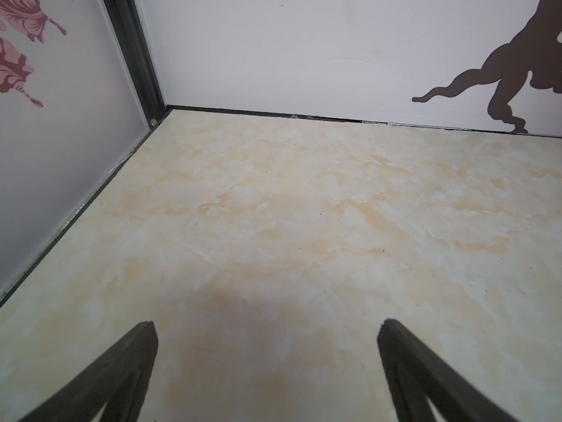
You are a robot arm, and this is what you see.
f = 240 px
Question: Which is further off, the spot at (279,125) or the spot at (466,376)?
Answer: the spot at (279,125)

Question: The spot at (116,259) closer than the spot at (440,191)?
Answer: yes

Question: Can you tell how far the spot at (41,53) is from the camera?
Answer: approx. 0.235 meters

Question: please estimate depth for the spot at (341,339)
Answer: approx. 0.179 meters

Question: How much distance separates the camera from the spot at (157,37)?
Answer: approx. 0.360 meters

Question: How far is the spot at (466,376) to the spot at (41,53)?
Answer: approx. 0.476 meters

